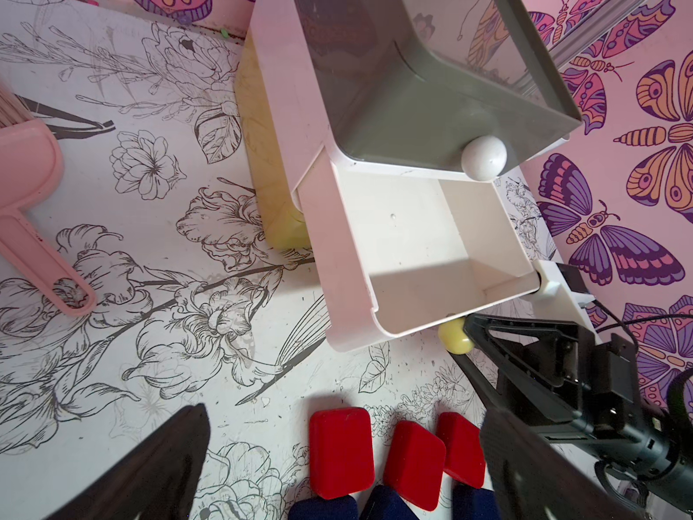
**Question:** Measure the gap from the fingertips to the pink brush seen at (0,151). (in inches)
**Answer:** approximately 11.5 inches

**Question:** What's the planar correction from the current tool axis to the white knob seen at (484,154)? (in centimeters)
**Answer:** 9.2 centimeters right, 5.7 centimeters up

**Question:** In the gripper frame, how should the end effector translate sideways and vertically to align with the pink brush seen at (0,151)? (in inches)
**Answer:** 9.6 inches left, 2.2 inches up

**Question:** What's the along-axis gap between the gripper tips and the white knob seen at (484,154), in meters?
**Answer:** approximately 0.143 meters

